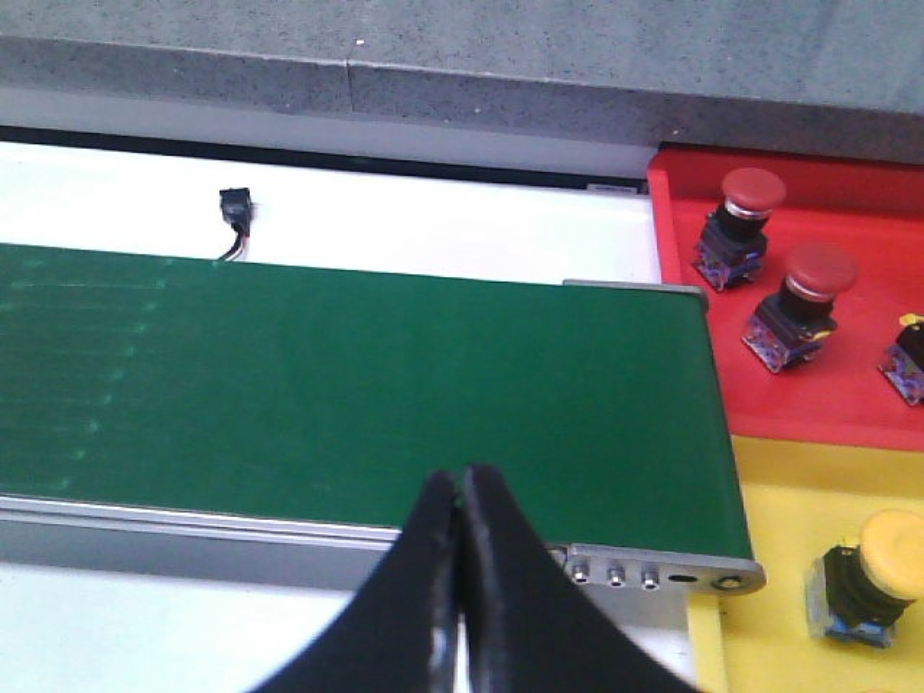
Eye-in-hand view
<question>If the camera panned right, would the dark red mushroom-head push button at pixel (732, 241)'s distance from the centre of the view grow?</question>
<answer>No.</answer>
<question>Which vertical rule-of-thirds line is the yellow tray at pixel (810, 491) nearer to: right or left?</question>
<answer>Right.</answer>
